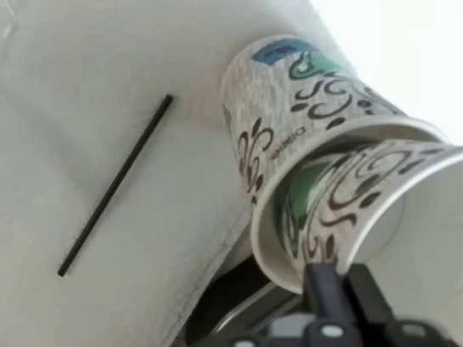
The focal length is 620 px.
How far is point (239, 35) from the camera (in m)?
0.316
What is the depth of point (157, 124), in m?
0.331
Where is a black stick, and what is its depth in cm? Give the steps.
Location: (167, 101)
Opposite edges: (59, 275), (171, 95)
Span in the image = sqrt((171 - 59)**2 + (275 - 95)**2) = 212 px
True span ~ 12.2 cm
Depth = focal length * true span / span in the image = 620 * 12.2 / 212 = 35.7 cm
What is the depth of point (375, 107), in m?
0.220
